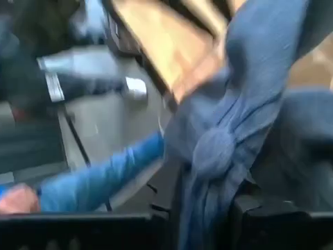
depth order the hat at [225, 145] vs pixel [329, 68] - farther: pixel [329, 68]
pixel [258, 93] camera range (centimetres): 9
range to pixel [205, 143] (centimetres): 9
